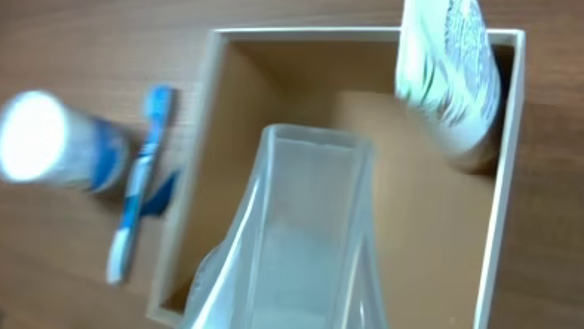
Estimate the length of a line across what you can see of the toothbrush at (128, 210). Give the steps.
True size ≈ 18.7 cm
Opposite edges: (109, 282), (163, 86)
Apparent size = √((163 - 109)² + (282 - 86)²) = 203 px
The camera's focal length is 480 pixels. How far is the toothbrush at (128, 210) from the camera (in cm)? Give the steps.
Depth = focal length · true size / apparent size = 480 · 18.7 / 203 = 44.2 cm
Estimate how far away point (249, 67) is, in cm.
34.2
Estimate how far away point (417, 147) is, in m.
0.346
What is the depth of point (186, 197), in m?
0.302
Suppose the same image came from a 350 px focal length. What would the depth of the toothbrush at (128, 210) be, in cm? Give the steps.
Depth = focal length · true size / apparent size = 350 · 18.7 / 203 = 32.2 cm
